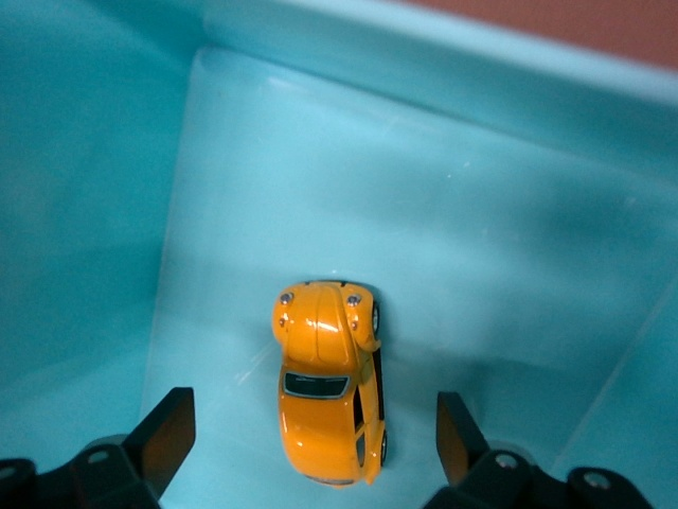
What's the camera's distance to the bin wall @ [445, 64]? about 10.0 cm
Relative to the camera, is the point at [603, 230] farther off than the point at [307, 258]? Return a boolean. false
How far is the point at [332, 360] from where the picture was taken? about 17.9 cm
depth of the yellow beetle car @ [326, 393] about 17.4 cm
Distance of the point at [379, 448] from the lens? about 20.2 cm
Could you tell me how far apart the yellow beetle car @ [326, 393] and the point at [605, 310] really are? about 12.2 cm
